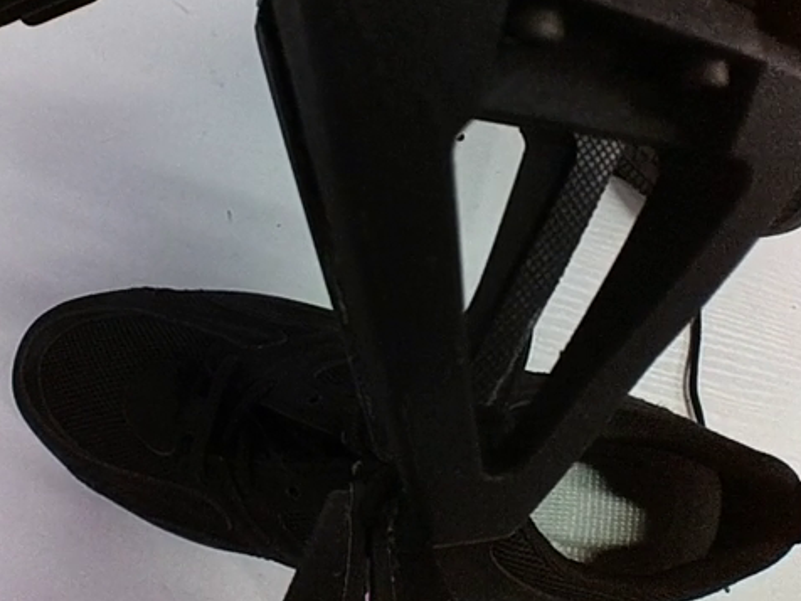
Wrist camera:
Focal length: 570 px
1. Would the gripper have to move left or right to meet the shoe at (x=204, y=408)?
left
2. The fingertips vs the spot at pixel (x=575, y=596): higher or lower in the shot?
higher
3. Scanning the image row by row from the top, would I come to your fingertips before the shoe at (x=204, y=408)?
no
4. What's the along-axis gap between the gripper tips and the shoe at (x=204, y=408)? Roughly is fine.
6 centimetres
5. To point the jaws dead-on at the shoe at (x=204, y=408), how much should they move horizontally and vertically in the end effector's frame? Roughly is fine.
left: 5 centimetres, down: 3 centimetres
